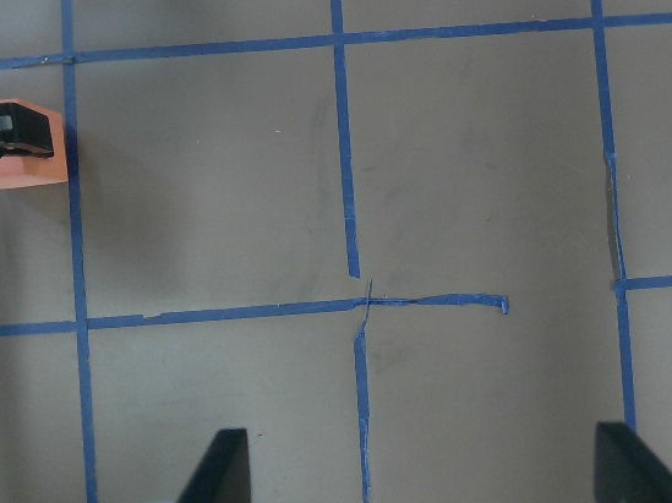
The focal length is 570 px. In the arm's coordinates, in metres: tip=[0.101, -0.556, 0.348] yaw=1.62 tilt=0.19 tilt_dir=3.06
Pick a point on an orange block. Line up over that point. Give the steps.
Orange block: at (10, 171)
Going straight down, the gripper lands at: (385, 332)
Gap right in the image ≈ -0.288 m
Gap up in the image ≈ 0.136 m
Image right, in the arm's axes = (cos(yaw), sin(yaw)) = (cos(1.62), sin(1.62)) = (-0.049, 0.999)
Image up, in the arm's axes = (-sin(yaw), cos(yaw)) = (-0.999, -0.049)
Move = gap right · image right + gap up · image up = -0.288 · (-0.049, 0.999) + 0.136 · (-0.999, -0.049) = (-0.122, -0.294) m
New position = tip + move = (0.101, -0.556) + (-0.122, -0.294) = (-0.021, -0.850) m
Length of the move = √((-0.122)² + (-0.294)²) = 0.318 m
Lined up to begin with (within 0.02 m)? 0.318 ≥ 0.02, so no
